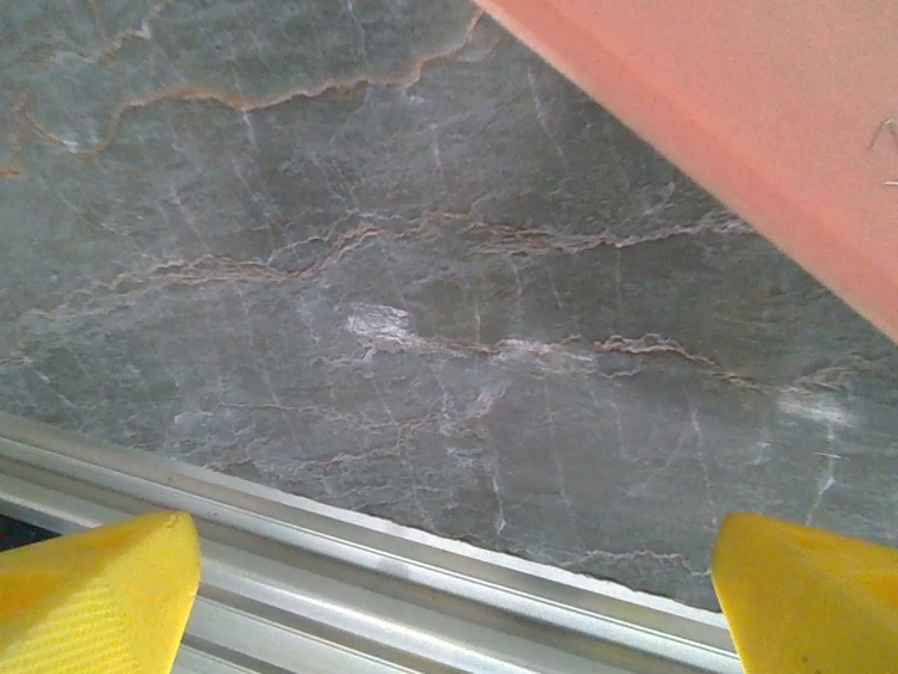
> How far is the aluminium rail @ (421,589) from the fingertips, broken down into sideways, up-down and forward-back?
Left 1.1 cm, down 7.1 cm and forward 4.7 cm
